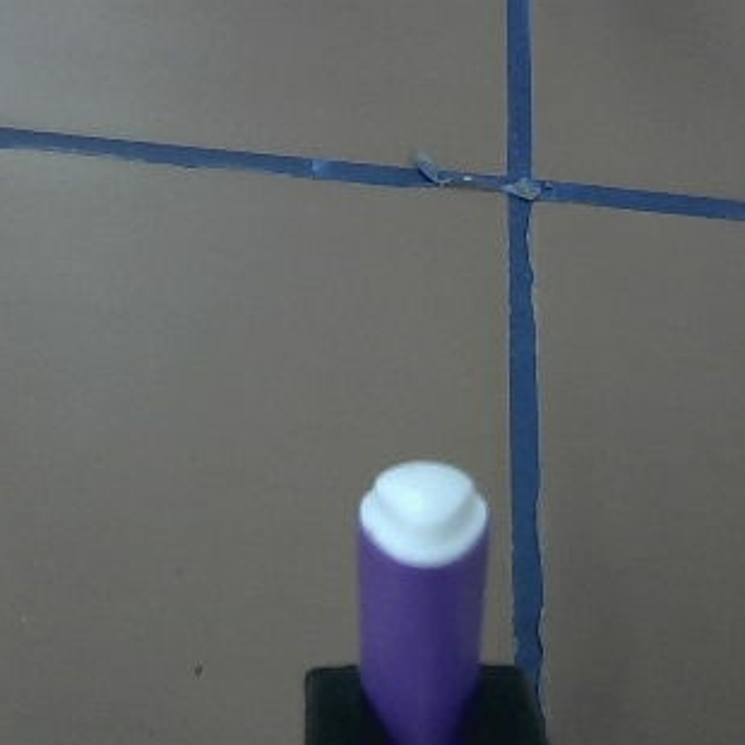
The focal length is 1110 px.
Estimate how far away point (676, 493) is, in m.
0.373
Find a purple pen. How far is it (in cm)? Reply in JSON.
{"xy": [421, 513], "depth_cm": 12.7}
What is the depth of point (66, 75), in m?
0.437
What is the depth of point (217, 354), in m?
0.384
